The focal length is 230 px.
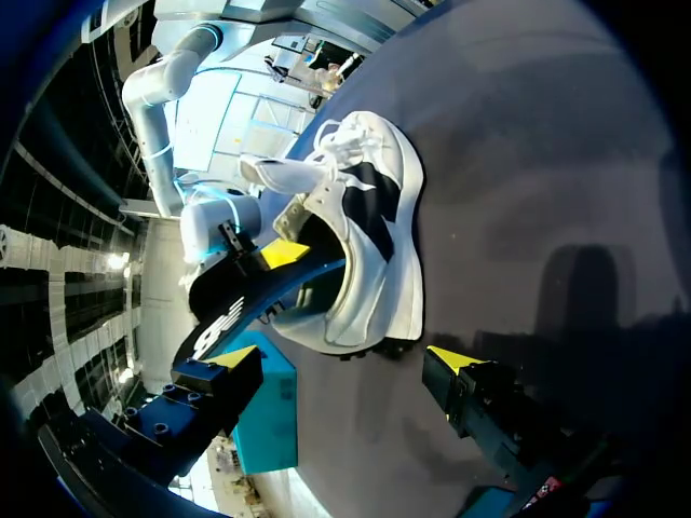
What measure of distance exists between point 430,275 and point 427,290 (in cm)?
1.4

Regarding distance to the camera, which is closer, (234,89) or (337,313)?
(337,313)

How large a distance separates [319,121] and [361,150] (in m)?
0.403

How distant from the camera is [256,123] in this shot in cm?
277.3

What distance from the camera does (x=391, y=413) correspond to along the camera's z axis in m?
0.205

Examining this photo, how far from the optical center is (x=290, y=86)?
2.677 metres

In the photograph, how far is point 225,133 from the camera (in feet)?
9.620

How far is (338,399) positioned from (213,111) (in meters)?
2.329

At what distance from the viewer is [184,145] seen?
1.482m

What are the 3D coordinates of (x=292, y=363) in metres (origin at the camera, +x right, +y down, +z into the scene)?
(-0.112, 0.216, 0.457)

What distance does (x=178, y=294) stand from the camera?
570.9 cm

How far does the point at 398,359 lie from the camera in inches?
8.36

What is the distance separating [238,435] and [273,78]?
3455mm

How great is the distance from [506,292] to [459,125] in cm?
16.2

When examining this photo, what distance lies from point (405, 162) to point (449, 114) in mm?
78

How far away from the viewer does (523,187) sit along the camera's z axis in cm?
12.3

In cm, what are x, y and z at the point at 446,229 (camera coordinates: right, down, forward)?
(9.1, -3.1, 18.6)

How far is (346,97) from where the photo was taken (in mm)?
394

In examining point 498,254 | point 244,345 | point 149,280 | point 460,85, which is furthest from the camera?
point 149,280

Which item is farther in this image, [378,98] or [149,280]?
[149,280]

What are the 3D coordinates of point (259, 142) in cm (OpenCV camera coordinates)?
(-145.2, -210.6, 337.5)

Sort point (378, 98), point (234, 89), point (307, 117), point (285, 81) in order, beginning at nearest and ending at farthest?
1. point (378, 98)
2. point (234, 89)
3. point (285, 81)
4. point (307, 117)

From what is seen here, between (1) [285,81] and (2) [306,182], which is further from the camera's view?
(1) [285,81]
